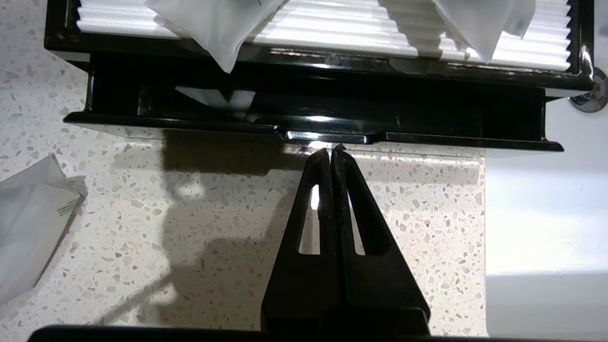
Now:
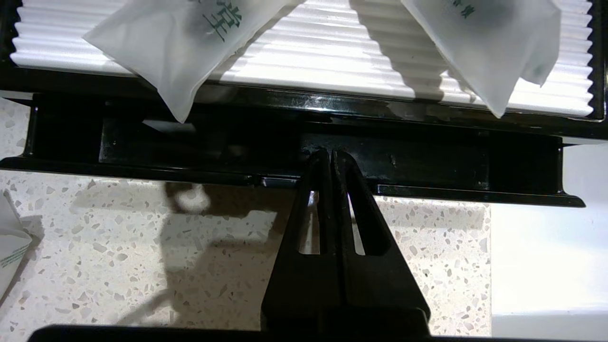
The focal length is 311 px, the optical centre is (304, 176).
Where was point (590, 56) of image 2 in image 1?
[568, 18]
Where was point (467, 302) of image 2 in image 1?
[464, 249]
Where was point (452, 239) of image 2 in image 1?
[450, 193]
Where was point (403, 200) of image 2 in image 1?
[407, 159]
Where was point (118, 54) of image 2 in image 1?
[173, 17]
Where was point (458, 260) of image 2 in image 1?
[456, 212]
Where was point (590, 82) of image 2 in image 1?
[568, 41]
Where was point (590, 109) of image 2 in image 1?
[568, 65]
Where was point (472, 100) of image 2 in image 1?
[466, 58]
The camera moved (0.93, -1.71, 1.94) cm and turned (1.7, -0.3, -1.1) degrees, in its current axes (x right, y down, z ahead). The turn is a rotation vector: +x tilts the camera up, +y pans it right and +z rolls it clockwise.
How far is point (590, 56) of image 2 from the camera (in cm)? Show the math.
Match in image 1: (568, 18)
Lens distortion: small
With the camera's turn undone = (568, 18) rotated by (-1.7, 0.3, 1.1) degrees = (570, 34)
Disparity in y = 34 - 56 = -22 px
Pixels from centre = 34 - 176 = -142 px
Depth = (focal length * move down - pixels from centre * move ahead) / disparity = (311 * (-1.71) - (-142) * 1.94) / (-22) = (-531.81 - (-275.48)) / (-22) = -256.33 / (-22) = 11.7 cm
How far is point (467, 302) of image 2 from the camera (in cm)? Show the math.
Match in image 1: (464, 249)
Lens distortion: small
With the camera's turn undone = (464, 249) rotated by (-1.7, 0.3, 1.1) degrees = (466, 262)
Disparity in y = 262 - 302 = -40 px
Pixels from centre = 262 - 176 = 86 px
Depth = (focal length * move down - pixels from centre * move ahead) / disparity = (311 * (-1.71) - 86 * 1.94) / (-40) = (-531.81 - 166.84) / (-40) = -698.65 / (-40) = 17.5 cm
